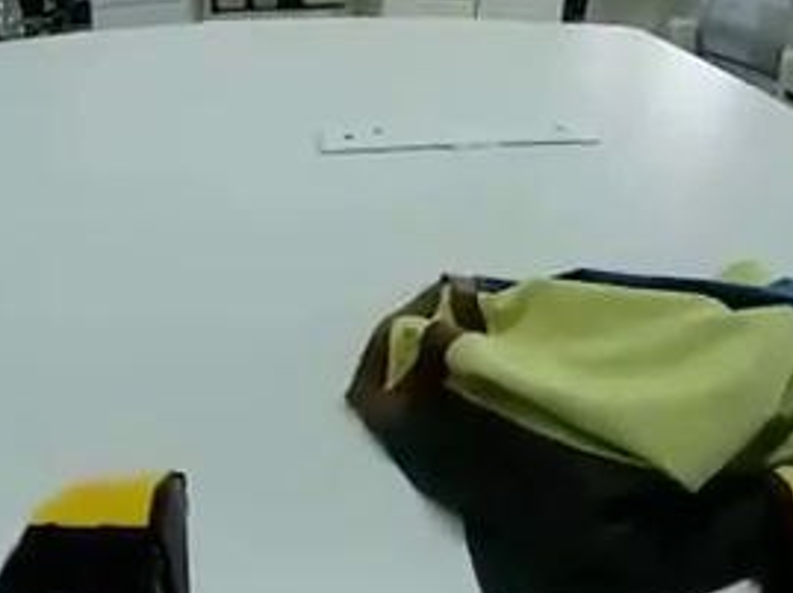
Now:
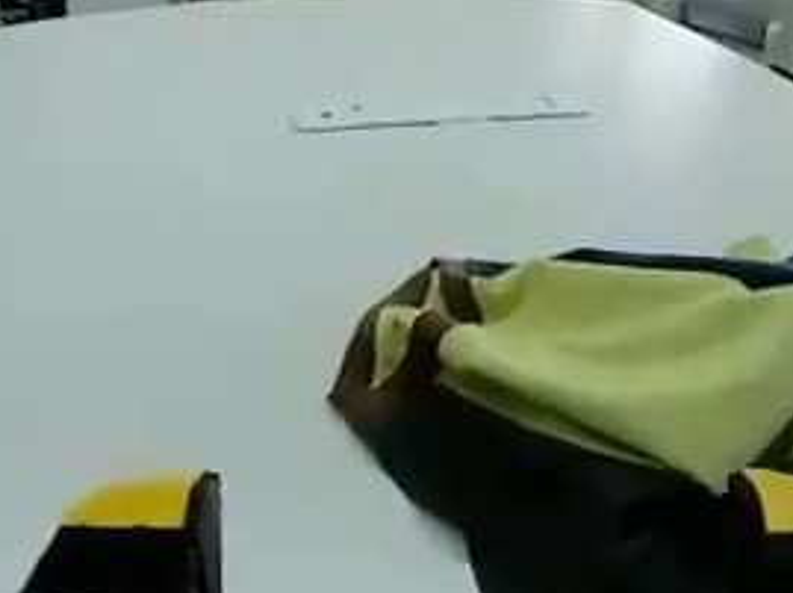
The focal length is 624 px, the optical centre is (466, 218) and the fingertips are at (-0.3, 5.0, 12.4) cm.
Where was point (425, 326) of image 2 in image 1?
[435, 334]
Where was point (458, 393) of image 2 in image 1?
[463, 396]
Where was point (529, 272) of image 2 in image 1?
[531, 289]
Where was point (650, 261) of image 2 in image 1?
[642, 281]
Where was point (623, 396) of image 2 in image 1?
[614, 402]
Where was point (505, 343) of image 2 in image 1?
[509, 352]
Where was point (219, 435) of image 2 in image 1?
[232, 437]
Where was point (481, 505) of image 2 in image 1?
[479, 495]
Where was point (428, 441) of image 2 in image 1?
[435, 438]
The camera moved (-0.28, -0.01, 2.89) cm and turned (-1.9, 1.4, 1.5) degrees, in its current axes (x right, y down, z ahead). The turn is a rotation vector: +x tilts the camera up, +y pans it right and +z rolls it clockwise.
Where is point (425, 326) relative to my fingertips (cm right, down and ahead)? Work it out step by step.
Match in image 1: (435, 334)
Lens distortion: too large to triangulate
Depth ~ 27.8 cm
Right of the camera = (x - centre x) * depth / focal length = (425 - 466) * 27.8 / 624 = -1.8 cm
Down from the camera = (y - centre y) * depth / focal length = (326 - 218) * 27.8 / 624 = 4.8 cm
Offset = (right, down, depth) - fingertips = (-1.8, 4.8, 27.8) - (-0.3, 5.0, 12.4) = (-1.5, -0.2, 15.4) cm
Between the fingers? no
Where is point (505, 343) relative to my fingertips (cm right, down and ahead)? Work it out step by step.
Match in image 1: (509, 352)
Lens distortion: too large to triangulate
Depth ~ 26.4 cm
Right of the camera = (x - centre x) * depth / focal length = (505 - 466) * 26.4 / 624 = 1.6 cm
Down from the camera = (y - centre y) * depth / focal length = (343 - 218) * 26.4 / 624 = 5.3 cm
Offset = (right, down, depth) - fingertips = (1.6, 5.3, 26.4) - (-0.3, 5.0, 12.4) = (1.9, 0.3, 14.0) cm
Between the fingers? no
